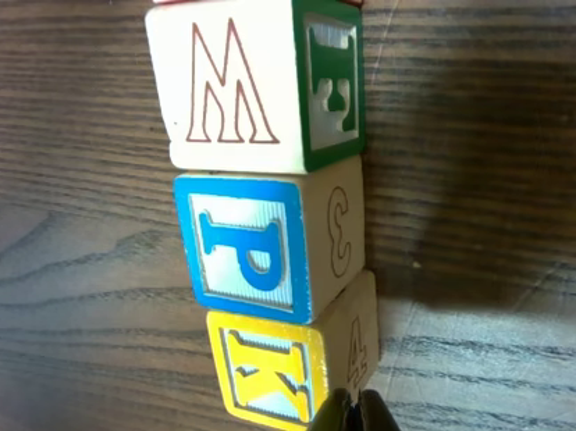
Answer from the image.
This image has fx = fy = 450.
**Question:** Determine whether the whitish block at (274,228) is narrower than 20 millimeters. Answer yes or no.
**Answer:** No.

